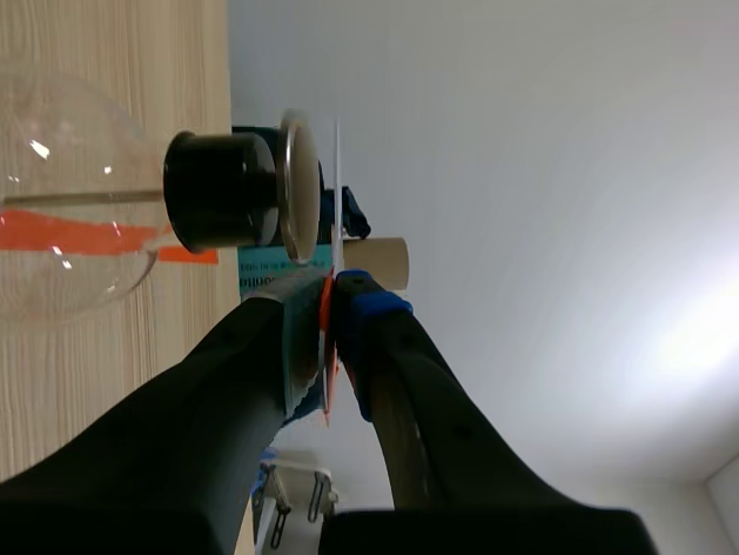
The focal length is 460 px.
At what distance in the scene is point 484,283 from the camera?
128.9 centimetres

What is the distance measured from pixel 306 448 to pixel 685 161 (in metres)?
1.727

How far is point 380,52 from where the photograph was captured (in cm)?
89.2

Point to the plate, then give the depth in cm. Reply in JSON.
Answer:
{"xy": [300, 185], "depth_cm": 14.1}

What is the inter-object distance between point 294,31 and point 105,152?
2.280 feet

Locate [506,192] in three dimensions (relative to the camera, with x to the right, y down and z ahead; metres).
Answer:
(0.326, -0.202, 1.084)

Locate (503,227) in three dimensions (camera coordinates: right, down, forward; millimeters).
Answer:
(337, -126, 1151)

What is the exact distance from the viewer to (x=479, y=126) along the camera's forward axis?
0.981 metres

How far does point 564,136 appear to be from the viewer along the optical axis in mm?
988

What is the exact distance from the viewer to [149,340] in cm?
33.7

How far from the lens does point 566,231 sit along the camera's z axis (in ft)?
3.783

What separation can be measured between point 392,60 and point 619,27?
43.4 centimetres

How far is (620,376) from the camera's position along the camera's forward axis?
1.586 metres

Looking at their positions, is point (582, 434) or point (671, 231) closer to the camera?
point (671, 231)

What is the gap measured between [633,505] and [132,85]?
269.6 cm

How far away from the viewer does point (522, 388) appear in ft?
5.434

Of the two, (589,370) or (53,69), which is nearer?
(53,69)
